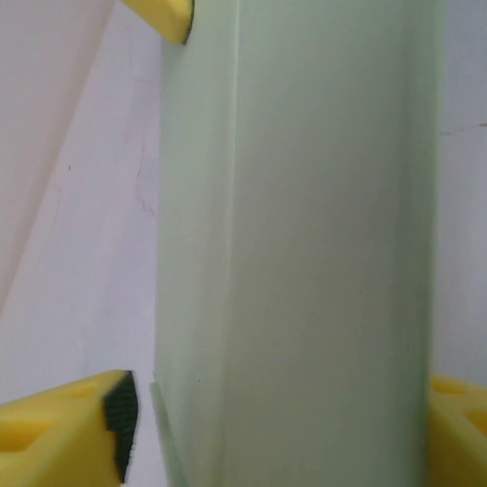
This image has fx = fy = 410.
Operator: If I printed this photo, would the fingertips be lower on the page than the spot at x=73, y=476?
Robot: No.
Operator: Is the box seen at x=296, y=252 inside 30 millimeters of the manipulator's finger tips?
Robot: No.
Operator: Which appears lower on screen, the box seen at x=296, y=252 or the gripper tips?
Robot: The gripper tips.
